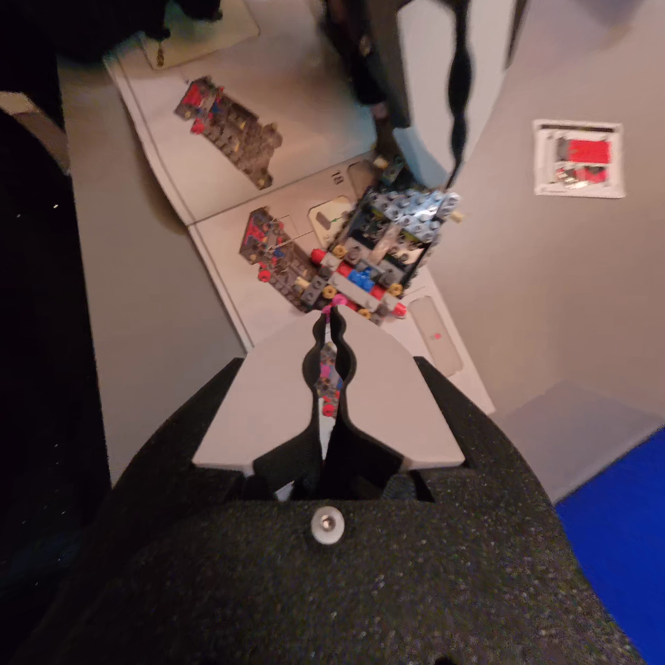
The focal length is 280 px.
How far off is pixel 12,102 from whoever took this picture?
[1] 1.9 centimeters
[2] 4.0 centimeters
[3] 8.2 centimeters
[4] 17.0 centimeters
4
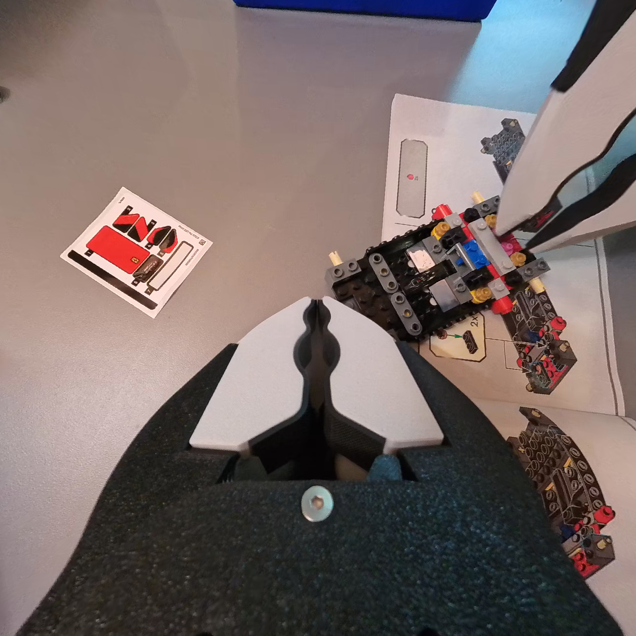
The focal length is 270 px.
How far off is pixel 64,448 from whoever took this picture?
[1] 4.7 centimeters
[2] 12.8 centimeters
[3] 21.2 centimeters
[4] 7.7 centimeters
2
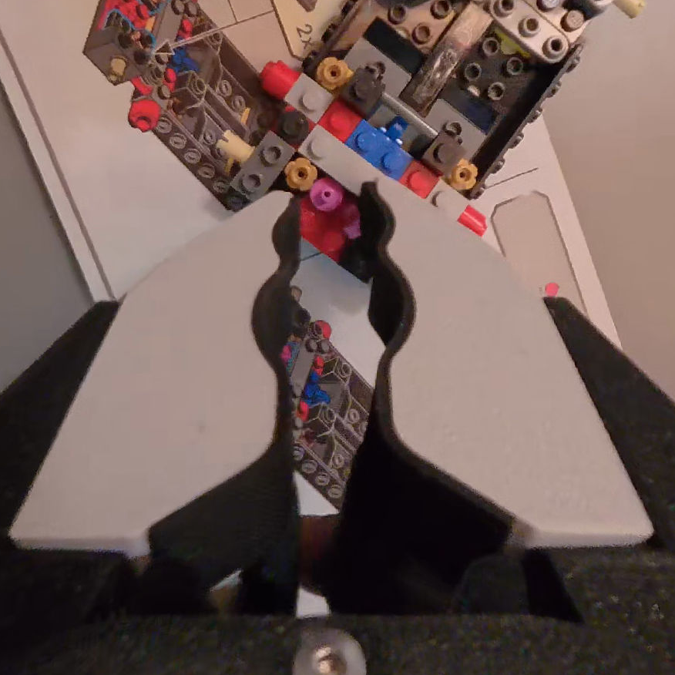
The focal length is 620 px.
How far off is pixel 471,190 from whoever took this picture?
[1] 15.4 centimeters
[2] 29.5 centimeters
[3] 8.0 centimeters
1
